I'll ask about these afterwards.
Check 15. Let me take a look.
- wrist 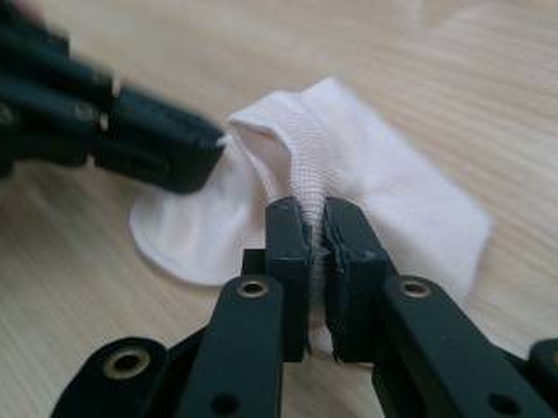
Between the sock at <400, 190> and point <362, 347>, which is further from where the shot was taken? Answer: the sock at <400, 190>
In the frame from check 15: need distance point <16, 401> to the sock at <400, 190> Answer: 138 mm
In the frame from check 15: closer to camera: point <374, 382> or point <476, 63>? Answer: point <374, 382>
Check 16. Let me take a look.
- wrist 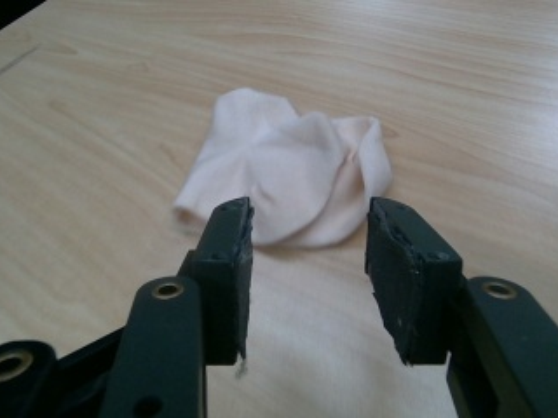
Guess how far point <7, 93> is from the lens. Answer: 299 mm
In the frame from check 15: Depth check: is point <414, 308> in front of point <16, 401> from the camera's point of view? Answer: yes
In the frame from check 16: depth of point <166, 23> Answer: 319 mm
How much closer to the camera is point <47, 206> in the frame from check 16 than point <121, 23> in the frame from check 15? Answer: 33 mm
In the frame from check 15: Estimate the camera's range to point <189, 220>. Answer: 133 mm
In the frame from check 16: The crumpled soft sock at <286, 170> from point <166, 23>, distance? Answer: 222 mm
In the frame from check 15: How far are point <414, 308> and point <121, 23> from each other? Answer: 265 mm
